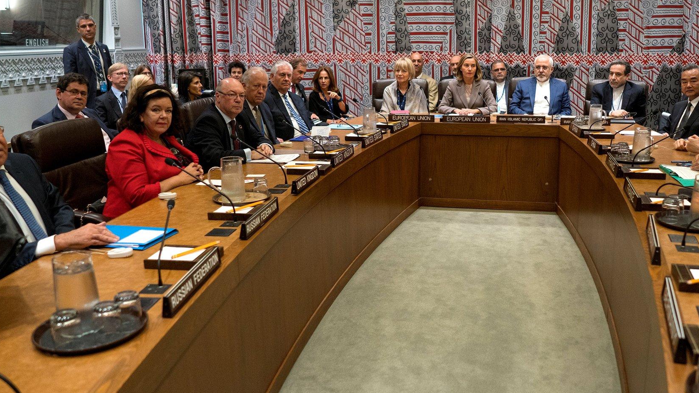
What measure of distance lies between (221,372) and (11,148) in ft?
5.08

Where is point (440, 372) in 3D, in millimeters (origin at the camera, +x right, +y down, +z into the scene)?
(350, 676, 2538)

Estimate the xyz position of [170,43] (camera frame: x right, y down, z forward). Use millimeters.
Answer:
(-1987, -1699, 7567)

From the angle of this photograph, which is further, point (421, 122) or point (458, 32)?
point (458, 32)

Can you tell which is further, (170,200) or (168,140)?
(168,140)

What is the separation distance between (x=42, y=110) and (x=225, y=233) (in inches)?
183

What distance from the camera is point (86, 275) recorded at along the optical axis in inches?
53.9

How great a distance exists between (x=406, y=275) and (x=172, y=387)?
2.25m

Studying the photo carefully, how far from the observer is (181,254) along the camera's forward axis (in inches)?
70.4

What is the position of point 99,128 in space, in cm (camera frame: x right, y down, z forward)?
(-121, -33, 331)

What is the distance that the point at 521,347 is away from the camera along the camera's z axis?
2.74m

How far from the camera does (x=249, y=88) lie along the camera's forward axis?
391 cm

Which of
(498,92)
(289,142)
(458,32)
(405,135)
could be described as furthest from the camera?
(458,32)

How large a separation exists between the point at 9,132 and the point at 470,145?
368 centimetres

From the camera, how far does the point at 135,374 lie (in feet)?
4.08

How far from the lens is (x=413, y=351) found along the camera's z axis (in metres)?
2.72

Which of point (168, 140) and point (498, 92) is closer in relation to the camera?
point (168, 140)

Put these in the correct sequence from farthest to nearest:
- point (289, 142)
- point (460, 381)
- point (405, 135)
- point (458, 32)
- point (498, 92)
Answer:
point (458, 32)
point (498, 92)
point (405, 135)
point (289, 142)
point (460, 381)

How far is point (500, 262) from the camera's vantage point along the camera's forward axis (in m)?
3.80

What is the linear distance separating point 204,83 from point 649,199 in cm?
569

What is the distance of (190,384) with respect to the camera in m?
1.58

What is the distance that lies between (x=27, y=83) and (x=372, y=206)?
3.52 m

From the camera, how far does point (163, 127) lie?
285 cm
